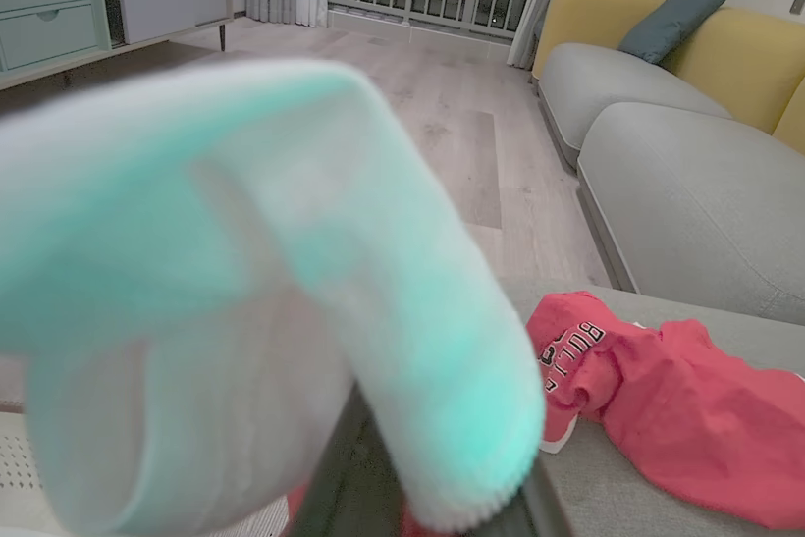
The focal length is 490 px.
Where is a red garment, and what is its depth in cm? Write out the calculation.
Position in the image: (727, 429)
Endpoints: (676, 495), (735, 357)
Span in pixels = √((735 − 676)² + (495 − 357)²) = 150 px
True span ≈ 11.7 cm
Distance = focal length × true span / span in pixels = 490 × 11.7 / 150 = 38.2 cm
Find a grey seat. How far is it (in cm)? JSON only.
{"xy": [736, 231], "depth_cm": 85.4}
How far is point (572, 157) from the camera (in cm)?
193.6
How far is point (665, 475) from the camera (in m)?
0.35
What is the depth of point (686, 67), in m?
2.40
